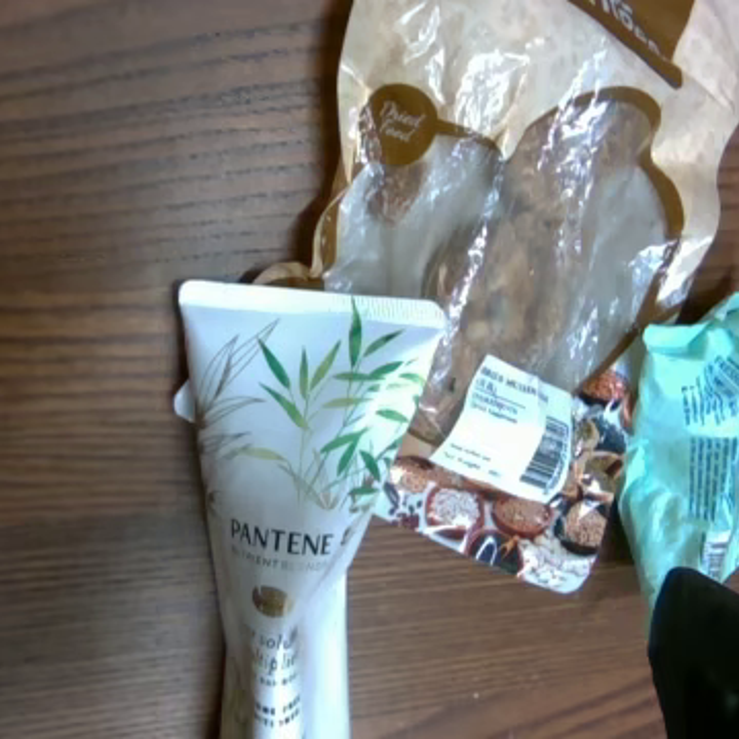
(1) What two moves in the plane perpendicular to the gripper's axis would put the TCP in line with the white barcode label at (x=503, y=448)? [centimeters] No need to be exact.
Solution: 7 centimeters to the right, 5 centimeters down
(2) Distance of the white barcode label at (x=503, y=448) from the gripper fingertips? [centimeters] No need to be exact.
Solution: 14 centimeters
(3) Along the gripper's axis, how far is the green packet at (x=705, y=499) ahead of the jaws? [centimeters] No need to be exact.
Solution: 12 centimeters
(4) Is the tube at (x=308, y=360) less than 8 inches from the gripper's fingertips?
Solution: yep
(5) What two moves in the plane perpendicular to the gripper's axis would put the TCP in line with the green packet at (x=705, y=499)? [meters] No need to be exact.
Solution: 0.15 meters to the right, 0.08 meters down
